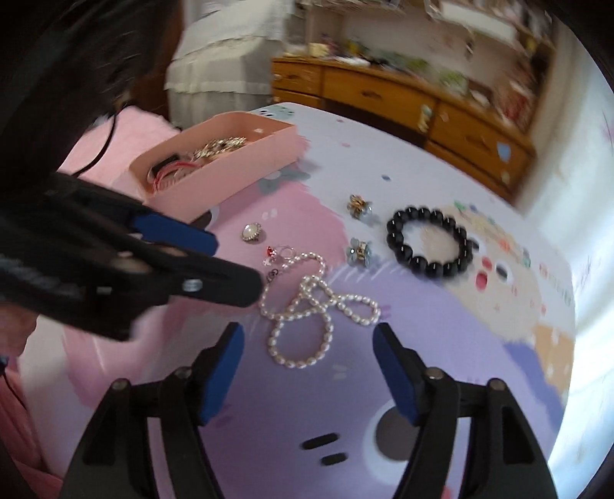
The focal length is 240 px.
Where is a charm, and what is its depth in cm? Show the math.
Location: (359, 208)
Endpoints: (347, 204), (372, 212)
Apparent size = √((372 − 347)² + (212 − 204)²) = 26 px
Physical size ≈ 2.4 cm
Depth = focal length × physical size / apparent size = 240 × 2.4 / 26 = 22.2 cm
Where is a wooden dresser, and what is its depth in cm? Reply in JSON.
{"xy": [470, 137], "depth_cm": 52.4}
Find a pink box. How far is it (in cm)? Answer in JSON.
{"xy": [273, 146], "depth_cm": 23.0}
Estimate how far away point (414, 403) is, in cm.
6.2
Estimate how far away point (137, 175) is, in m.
0.22
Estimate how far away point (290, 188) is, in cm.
23.9
